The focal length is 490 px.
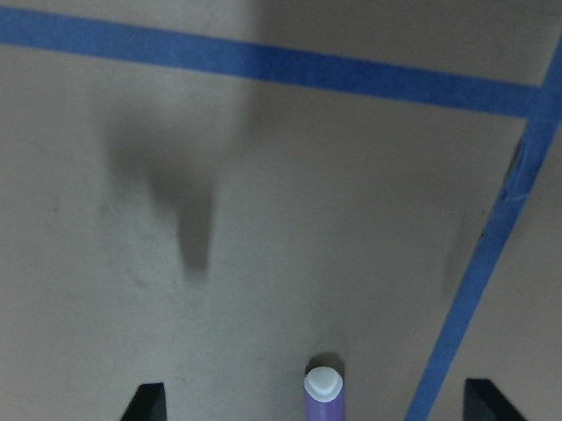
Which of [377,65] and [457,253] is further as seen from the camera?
[457,253]

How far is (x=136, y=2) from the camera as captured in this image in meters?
0.11

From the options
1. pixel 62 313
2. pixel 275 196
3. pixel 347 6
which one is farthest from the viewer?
pixel 62 313

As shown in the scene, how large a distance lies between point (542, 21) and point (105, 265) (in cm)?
13.6

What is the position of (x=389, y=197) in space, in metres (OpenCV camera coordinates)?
(0.031, -0.004, 0.142)

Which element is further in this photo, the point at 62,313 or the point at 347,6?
the point at 62,313

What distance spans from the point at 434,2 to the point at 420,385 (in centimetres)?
13.8

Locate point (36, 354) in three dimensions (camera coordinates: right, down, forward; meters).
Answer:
(-0.086, 0.051, 0.169)

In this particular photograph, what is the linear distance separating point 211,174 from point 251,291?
4.5cm

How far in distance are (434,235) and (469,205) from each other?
0.54 inches

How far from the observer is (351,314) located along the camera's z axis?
16.6 centimetres

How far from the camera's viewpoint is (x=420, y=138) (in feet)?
0.43

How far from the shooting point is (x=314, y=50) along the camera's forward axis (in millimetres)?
117

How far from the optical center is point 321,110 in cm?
12.5

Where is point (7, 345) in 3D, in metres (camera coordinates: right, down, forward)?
(-0.094, 0.047, 0.166)

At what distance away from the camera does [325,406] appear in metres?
0.18

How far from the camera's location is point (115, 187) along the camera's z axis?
0.13 meters

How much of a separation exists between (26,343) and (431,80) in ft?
0.51

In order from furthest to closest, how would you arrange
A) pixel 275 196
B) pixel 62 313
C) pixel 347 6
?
pixel 62 313, pixel 275 196, pixel 347 6

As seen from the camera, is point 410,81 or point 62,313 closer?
point 410,81

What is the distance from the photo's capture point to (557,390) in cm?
19.3

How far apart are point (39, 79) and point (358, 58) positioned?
7.7cm

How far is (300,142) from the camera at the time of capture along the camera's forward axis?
130 mm
